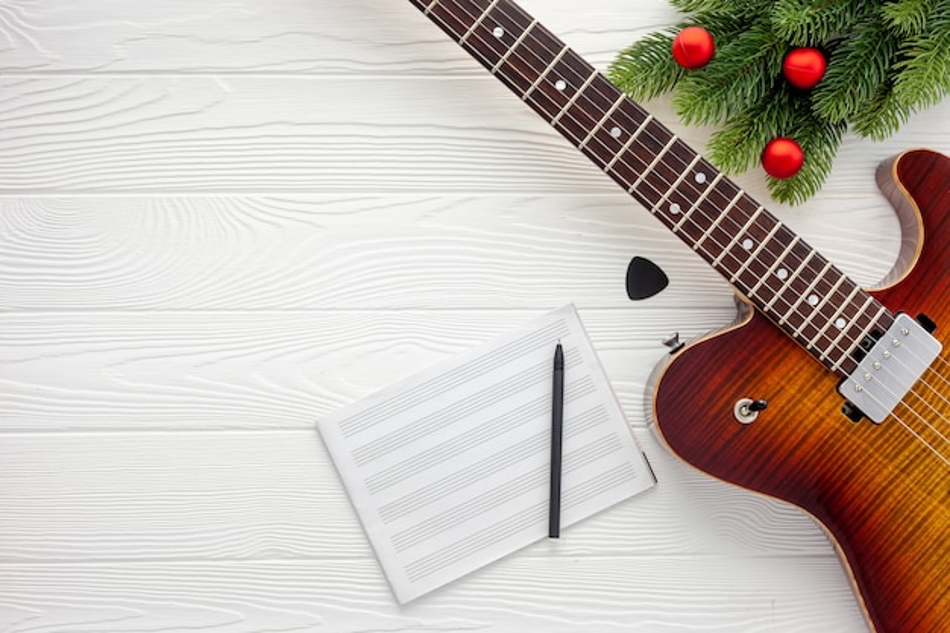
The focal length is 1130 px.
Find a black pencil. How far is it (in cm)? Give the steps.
Location: (557, 442)
Opposite edges: (554, 538), (559, 342)
Size in the image = sqrt((559 - 554)^2 + (538 - 342)^2) = 196 px
Actual size ≈ 14.5 cm
Depth = focal length * actual size / size in the image = 1130 * 14.5 / 196 = 83.6 cm
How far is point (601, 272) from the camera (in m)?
0.855
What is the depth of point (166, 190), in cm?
85.1
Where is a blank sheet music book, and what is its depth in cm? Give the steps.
Location: (481, 454)
Opposite edges: (357, 512), (612, 393)
Size in the image = sqrt((612 - 357)^2 + (512 - 393)^2) = 281 px
Actual size ≈ 21.0 cm
Depth = focal length * actual size / size in the image = 1130 * 21.0 / 281 = 84.4 cm
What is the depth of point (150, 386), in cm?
85.3
